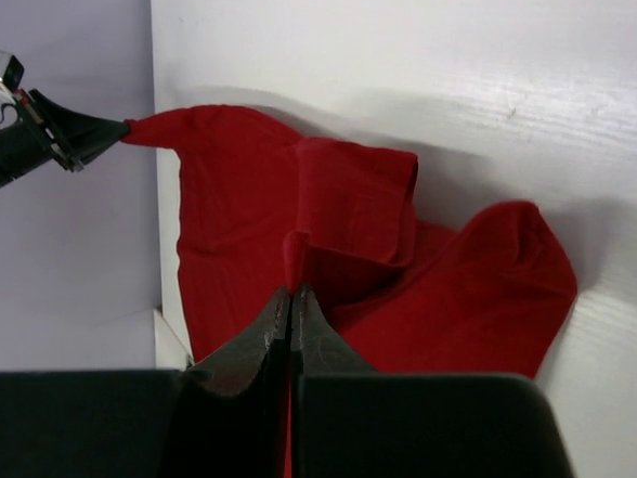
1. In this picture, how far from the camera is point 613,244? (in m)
approximately 0.218 m
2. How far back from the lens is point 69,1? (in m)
approximately 0.632 m
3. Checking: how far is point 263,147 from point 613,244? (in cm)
approximately 33.3 cm
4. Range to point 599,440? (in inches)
approximately 9.4 in
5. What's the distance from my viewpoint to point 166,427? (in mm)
approximately 31 mm
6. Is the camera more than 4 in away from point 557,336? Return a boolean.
true
